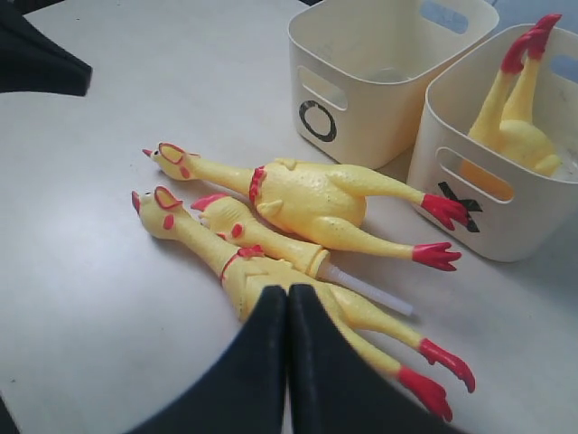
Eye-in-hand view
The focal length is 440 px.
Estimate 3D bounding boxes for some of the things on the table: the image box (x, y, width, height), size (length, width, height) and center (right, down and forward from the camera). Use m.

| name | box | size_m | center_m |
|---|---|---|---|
| rubber chicken head stick | [132, 187, 58, 53] | [0.066, 0.038, 0.053] | [-0.142, 0.000, 0.489] |
| rubber chicken head stick | [143, 143, 56, 38] | [0.067, 0.023, 0.052] | [-0.141, -0.060, 0.536] |

